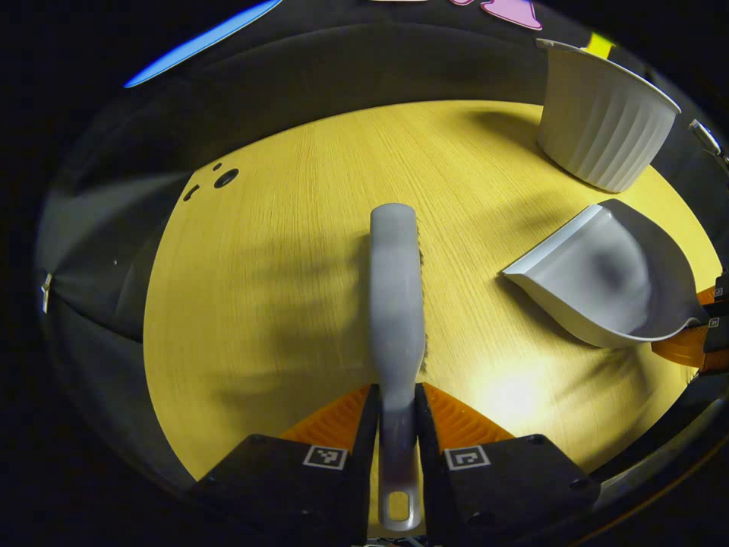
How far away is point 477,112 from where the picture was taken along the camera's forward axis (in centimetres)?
33.0

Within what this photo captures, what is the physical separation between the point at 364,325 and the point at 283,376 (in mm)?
85

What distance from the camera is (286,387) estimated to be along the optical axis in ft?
0.564

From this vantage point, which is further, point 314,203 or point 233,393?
point 314,203

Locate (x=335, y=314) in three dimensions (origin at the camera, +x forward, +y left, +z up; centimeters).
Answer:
(19.4, 2.4, -3.7)

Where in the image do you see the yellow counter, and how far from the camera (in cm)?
(276, 288), 21.5 cm

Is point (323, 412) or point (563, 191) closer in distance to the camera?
point (323, 412)

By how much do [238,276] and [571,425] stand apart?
0.359 meters

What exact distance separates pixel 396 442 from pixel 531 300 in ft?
0.541

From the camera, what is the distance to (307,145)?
31.9 centimetres

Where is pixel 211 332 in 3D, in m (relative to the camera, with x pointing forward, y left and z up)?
(0.207, 0.159, -0.066)

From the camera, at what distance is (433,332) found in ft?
0.573

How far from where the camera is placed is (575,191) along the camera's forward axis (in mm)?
214

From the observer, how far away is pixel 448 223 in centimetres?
21.6

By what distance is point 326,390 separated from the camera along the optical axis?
0.167 m

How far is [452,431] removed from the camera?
0.082m

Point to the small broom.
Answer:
[396,288]

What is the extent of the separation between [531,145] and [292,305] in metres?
0.425
